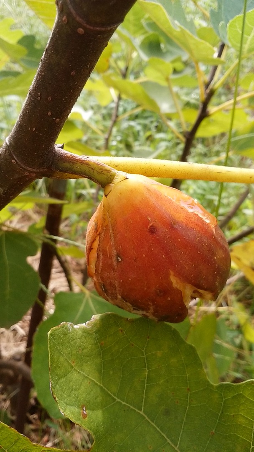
Q: Jaw opening for the red-orange fig near [155, 249]?
a. 9.0 centimetres
b. 4.4 centimetres
c. 18.3 centimetres
A: b. 4.4 centimetres
Q: How long does the green stem near [80, 168] measure from end to end in cm?
A: 2.1 centimetres.
Q: Which is further into the scene, the green stem near [80, 168] or the large green leaf near [62, 314]?
a. the large green leaf
b. the green stem
A: a. the large green leaf
